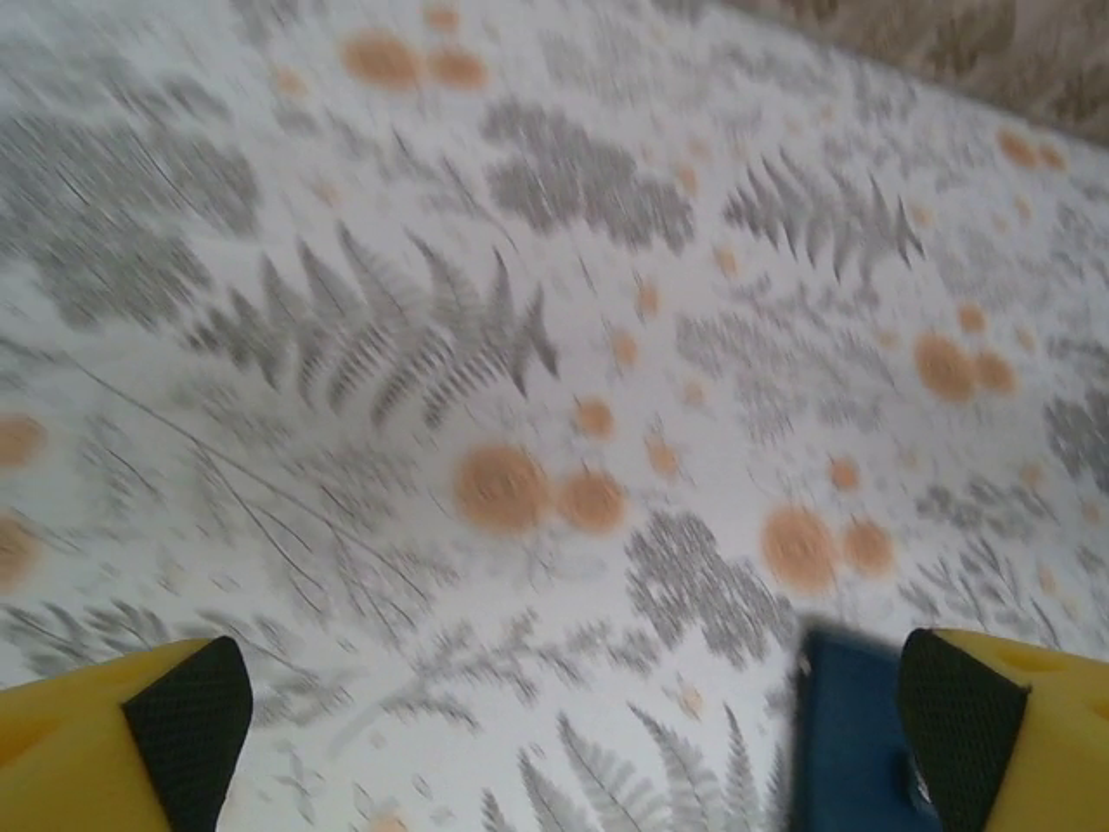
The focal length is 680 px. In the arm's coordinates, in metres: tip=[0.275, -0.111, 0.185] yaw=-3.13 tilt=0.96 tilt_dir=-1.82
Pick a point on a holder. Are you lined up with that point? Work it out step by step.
Holder: at (849, 737)
Spot straight below the gripper: (408, 718)
Offset right in the picture: about 0.181 m
Offset up in the picture: about -0.008 m
Picture right, in the arm's axes = (cos(yaw), sin(yaw)) = (cos(-3.13), sin(-3.13)) = (-1.000, -0.012)
Picture up, in the arm's axes = (-sin(yaw), cos(yaw)) = (0.012, -1.000)
Move = offset right * picture right + offset up * picture up = 0.181 * (-1.000, -0.012) + (-0.008) * (0.012, -1.000) = (-0.181, 0.006) m
New position = tip + move = (0.275, -0.111) + (-0.181, 0.006) = (0.094, -0.105) m
Distance to move = sqrt((-0.181)^2 + 0.006^2) = 0.181 m
Lined up (within 0.02 m)? 0.181 >= 0.02, so no
